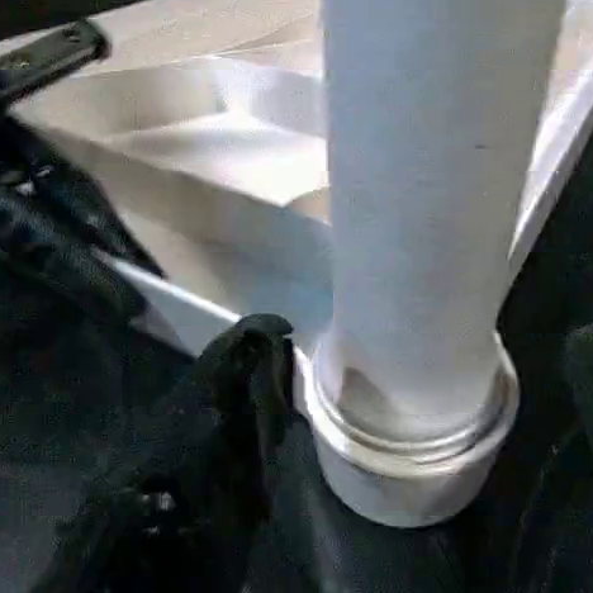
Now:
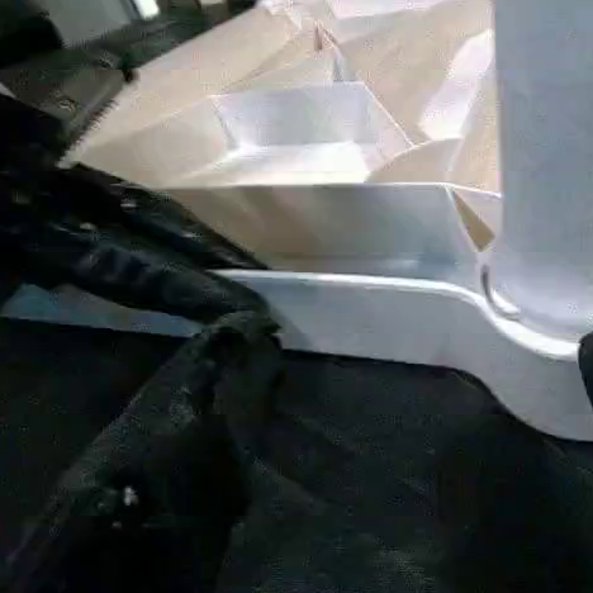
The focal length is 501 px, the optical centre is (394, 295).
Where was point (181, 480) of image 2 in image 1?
on the gripper
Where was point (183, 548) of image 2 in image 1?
on the gripper
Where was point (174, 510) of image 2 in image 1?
on the gripper
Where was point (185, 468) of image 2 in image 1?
on the gripper
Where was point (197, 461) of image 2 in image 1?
on the gripper
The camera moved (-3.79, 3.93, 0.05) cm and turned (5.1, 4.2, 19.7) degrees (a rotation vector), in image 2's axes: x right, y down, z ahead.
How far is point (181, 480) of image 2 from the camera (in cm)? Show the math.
Match in image 1: it moves with the camera, so can't triangulate
Depth by eye: about 6.6 cm
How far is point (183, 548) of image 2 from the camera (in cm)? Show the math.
Match in image 1: it moves with the camera, so can't triangulate
Depth by eye: about 6.6 cm
